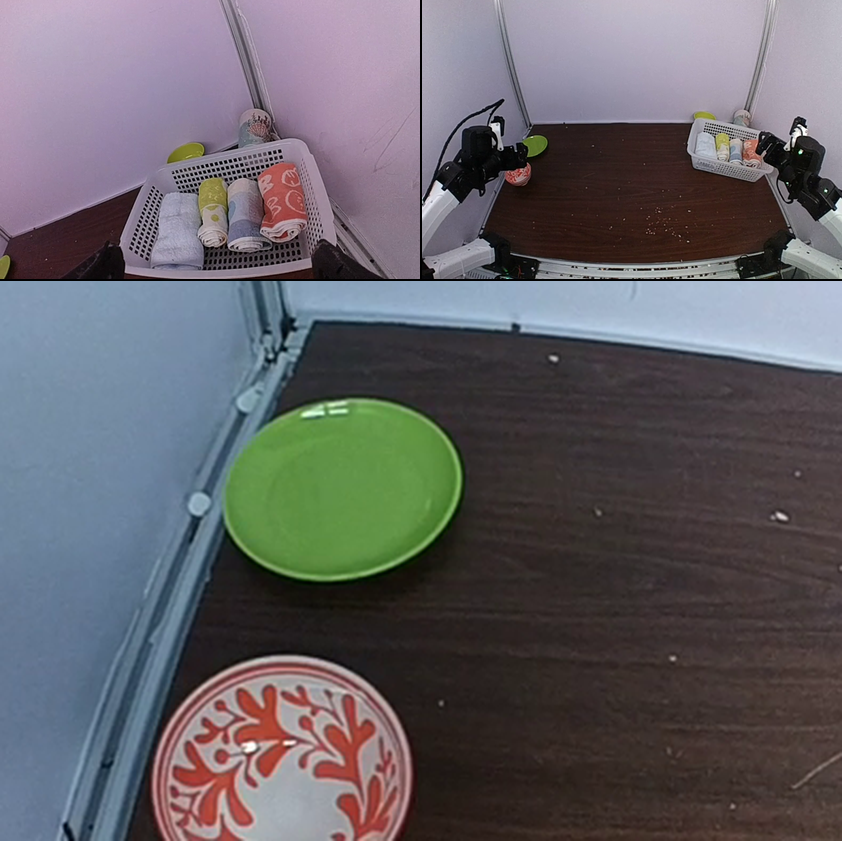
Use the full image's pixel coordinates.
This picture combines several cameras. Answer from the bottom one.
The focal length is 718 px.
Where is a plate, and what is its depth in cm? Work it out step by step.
Position in the image: (344, 486)
Endpoints: (225, 490), (461, 490)
Size in the image = 461 - 225 = 236 px
Actual size ~ 15.1 cm
Depth = focal length * actual size / size in the image = 718 * 15.1 / 236 = 45.9 cm
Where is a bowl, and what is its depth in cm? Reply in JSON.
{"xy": [282, 776], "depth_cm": 32.5}
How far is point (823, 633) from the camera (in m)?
0.401
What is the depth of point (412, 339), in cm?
55.9
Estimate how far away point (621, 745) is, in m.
0.356
